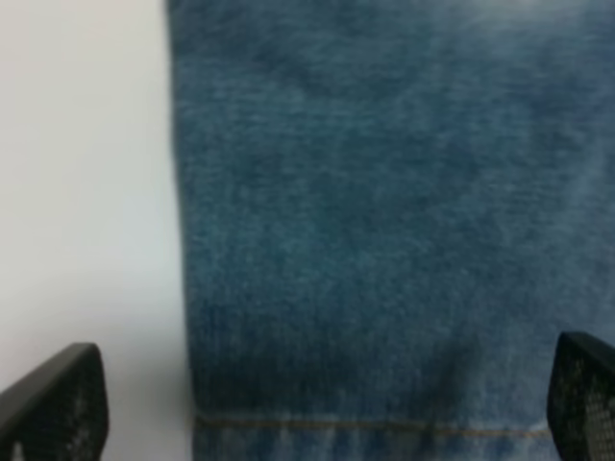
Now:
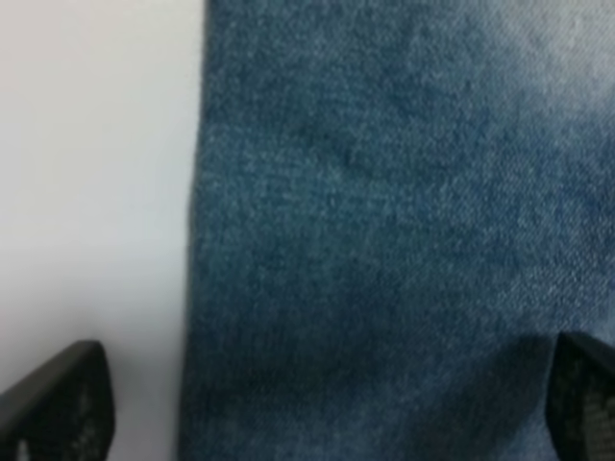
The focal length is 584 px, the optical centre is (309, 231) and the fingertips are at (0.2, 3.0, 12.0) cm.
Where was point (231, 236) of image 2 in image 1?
[211, 158]
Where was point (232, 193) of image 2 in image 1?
[206, 118]
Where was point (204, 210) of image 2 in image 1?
[184, 137]
